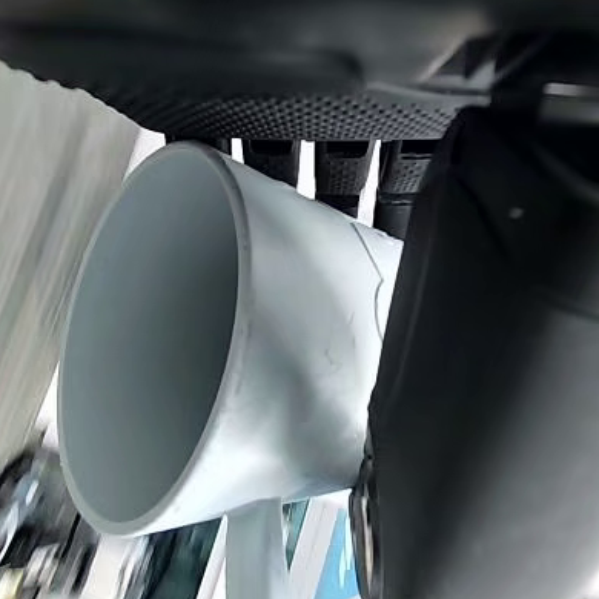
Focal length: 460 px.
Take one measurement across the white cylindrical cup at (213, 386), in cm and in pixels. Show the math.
Physical size ~ 6.6 cm
Edges: (188, 523), (255, 170)
Size in pixels = sqrt((255 - 188)**2 + (523 - 170)**2) = 359 px
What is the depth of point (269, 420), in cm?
7.7
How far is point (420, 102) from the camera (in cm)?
6.8
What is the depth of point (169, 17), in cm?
4.5
